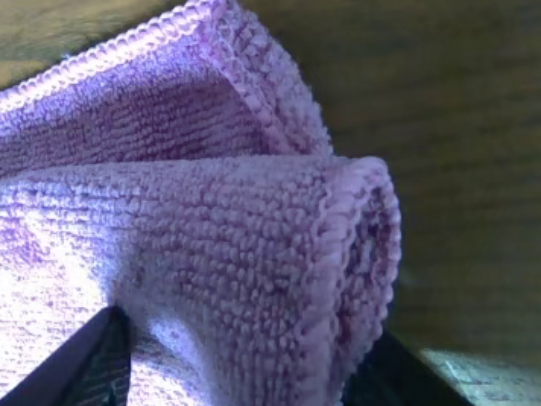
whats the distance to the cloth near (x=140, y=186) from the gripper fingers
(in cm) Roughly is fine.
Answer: Approx. 4 cm.
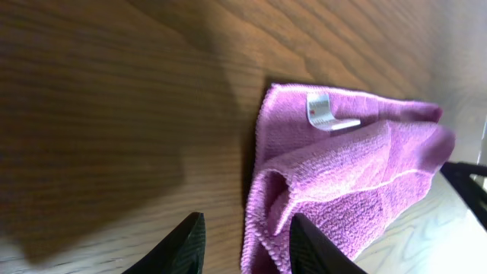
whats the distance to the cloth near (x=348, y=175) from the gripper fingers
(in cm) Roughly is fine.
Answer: Approx. 8 cm.
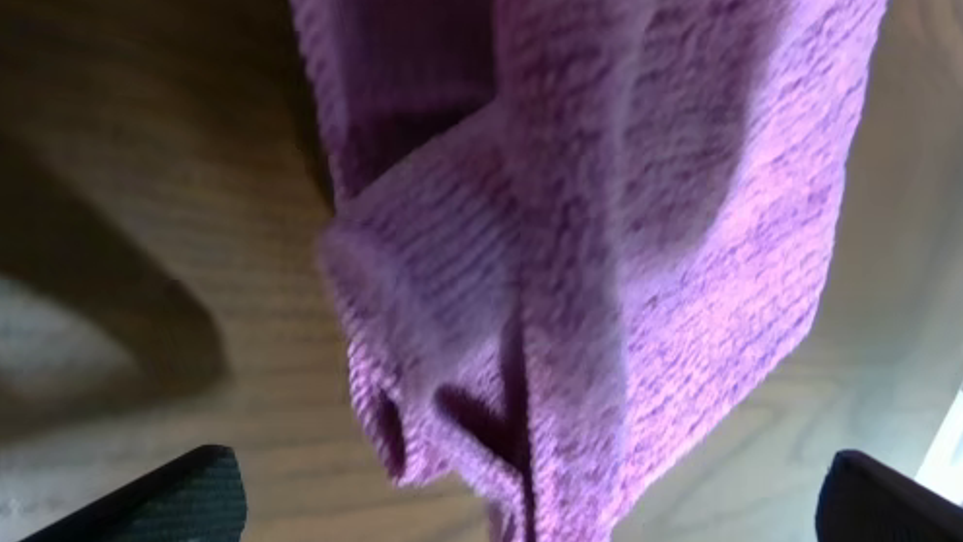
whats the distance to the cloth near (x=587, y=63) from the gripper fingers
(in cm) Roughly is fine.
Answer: Approx. 6 cm.
